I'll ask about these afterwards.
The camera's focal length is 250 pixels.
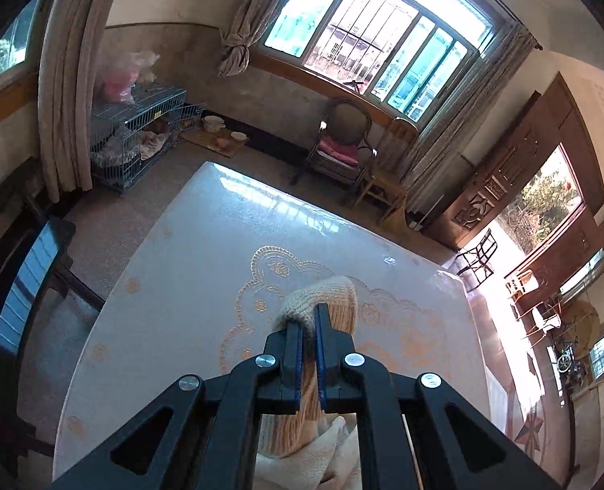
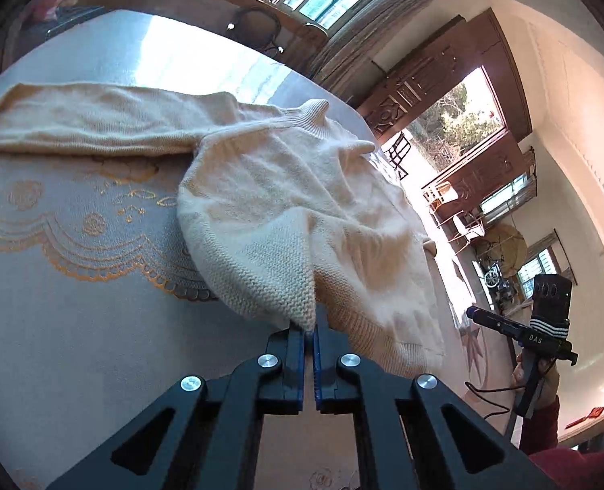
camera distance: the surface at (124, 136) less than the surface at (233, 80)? yes
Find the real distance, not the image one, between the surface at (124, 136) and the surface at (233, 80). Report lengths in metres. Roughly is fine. 0.3 m
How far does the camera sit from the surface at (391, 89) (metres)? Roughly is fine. 2.3 m
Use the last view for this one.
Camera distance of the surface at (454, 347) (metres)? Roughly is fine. 0.4 m
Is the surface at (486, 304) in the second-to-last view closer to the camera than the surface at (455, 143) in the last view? yes
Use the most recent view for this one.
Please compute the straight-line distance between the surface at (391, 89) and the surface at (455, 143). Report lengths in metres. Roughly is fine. 1.8 m
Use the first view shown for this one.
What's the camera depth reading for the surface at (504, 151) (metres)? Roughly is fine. 1.8 m
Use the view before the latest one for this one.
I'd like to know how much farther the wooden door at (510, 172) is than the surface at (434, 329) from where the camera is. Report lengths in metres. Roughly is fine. 1.4 m
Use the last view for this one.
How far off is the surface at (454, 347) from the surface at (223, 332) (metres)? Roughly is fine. 0.5 m
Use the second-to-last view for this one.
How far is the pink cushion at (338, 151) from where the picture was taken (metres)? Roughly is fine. 2.0 m
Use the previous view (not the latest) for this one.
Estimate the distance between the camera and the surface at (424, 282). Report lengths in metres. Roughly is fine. 0.6 m
